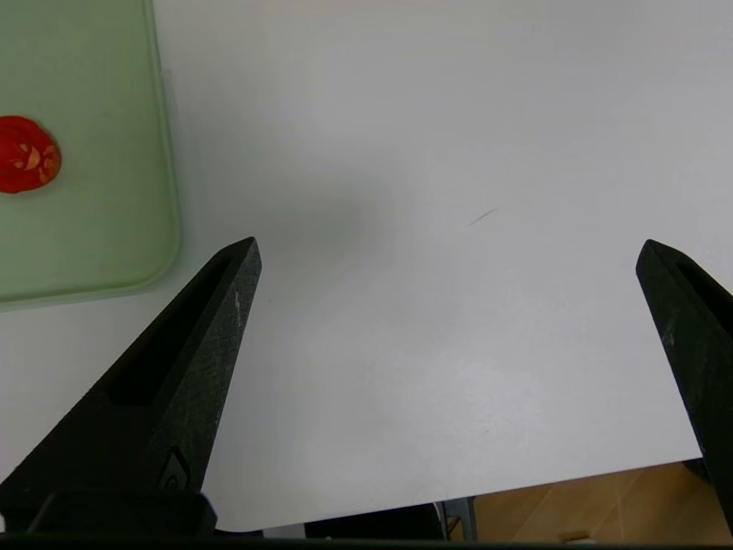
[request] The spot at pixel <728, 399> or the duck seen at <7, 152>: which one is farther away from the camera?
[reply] The duck seen at <7, 152>.
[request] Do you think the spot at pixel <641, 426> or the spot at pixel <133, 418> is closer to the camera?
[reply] The spot at pixel <133, 418>.
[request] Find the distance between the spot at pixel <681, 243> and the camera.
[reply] Approx. 13.2 inches.
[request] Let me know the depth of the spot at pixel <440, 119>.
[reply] Approx. 13.2 inches.
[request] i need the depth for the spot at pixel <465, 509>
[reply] Approx. 16.9 inches.
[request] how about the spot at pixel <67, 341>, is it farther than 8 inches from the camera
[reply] Yep.
